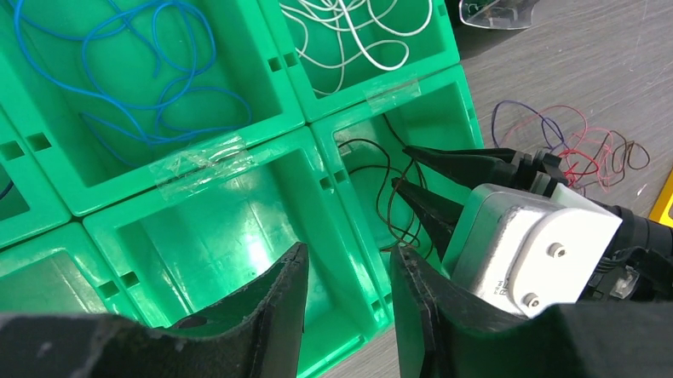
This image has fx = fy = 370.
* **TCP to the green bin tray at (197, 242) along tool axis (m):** 0.066
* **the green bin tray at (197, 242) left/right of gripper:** left
